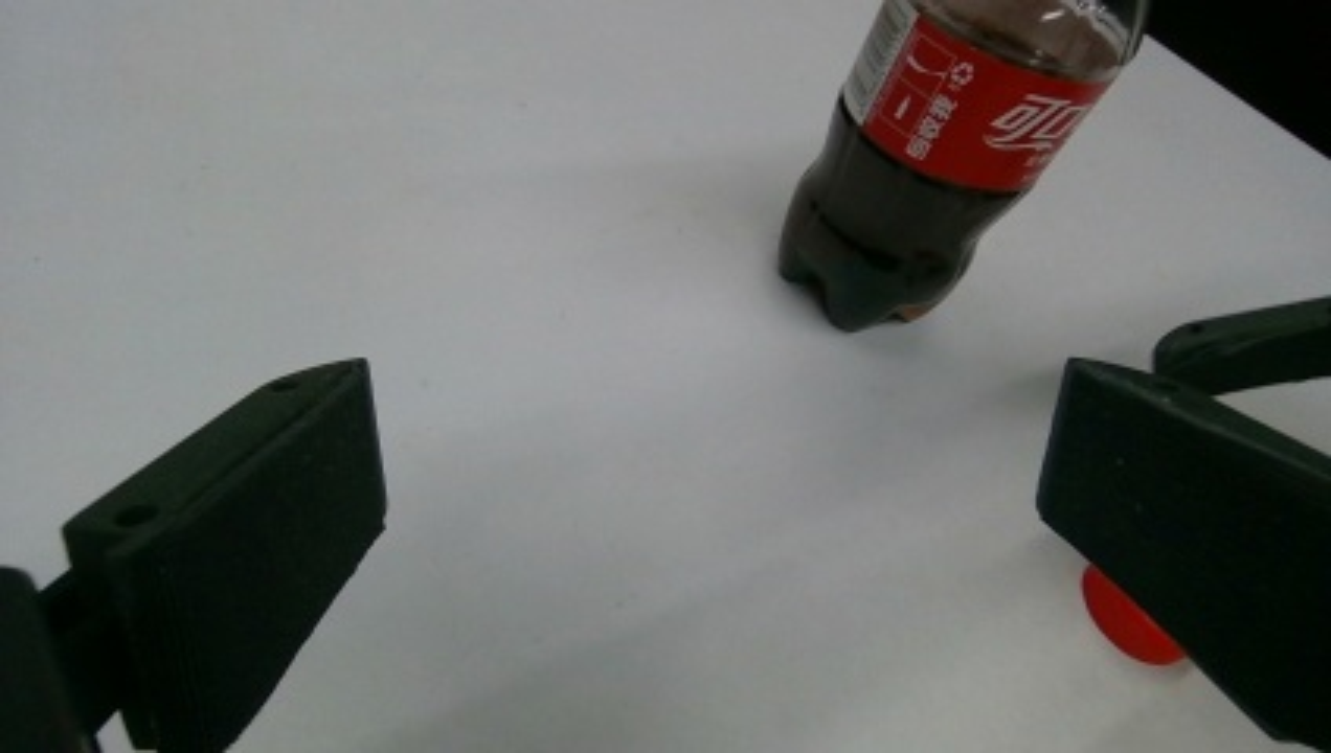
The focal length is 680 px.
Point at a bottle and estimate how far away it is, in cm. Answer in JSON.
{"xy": [980, 73], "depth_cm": 16.0}
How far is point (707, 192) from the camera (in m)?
0.266
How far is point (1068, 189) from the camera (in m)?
0.329
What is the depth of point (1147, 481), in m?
0.078
